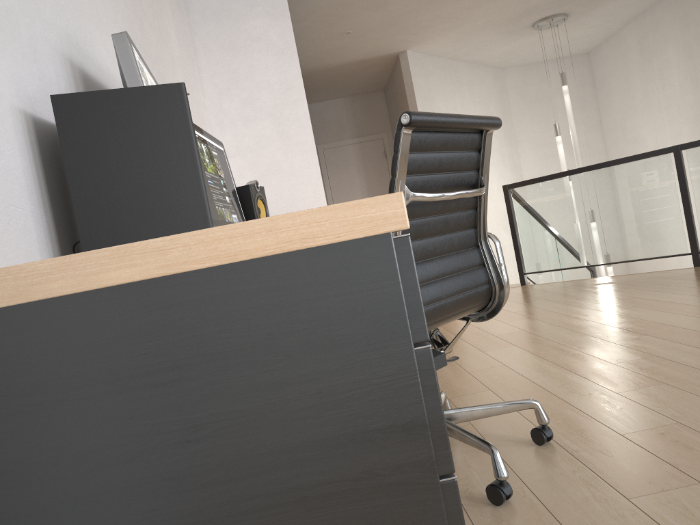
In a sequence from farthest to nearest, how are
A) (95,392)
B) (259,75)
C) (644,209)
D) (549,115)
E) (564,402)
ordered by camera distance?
(549,115) > (644,209) > (259,75) > (564,402) > (95,392)

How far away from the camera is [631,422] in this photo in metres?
1.88

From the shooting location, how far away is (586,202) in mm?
5453

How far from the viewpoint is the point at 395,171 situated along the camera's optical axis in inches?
58.2

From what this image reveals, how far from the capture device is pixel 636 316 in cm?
345

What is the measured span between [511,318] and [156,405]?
149 inches

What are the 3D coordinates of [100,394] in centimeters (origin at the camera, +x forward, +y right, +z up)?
(65, -27, -14)

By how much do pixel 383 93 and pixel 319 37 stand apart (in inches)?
103

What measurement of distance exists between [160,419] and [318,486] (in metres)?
0.19

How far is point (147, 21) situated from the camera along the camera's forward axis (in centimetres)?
243

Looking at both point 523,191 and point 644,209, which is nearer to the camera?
point 644,209

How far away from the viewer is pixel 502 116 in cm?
815

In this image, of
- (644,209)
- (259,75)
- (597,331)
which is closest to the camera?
(597,331)

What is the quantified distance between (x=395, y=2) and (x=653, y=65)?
3553 mm

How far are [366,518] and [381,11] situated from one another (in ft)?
17.6

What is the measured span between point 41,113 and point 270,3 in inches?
107

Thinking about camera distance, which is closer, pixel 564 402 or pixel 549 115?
pixel 564 402

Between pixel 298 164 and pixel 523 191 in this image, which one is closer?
pixel 298 164

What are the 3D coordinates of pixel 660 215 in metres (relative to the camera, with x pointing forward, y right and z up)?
(5.07, 2.60, 0.39)

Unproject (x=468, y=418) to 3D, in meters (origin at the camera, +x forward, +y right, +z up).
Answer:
(1.81, 0.35, -0.47)

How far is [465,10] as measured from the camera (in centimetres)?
578

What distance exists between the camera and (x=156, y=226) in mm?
1153

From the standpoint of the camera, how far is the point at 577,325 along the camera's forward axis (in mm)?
3524
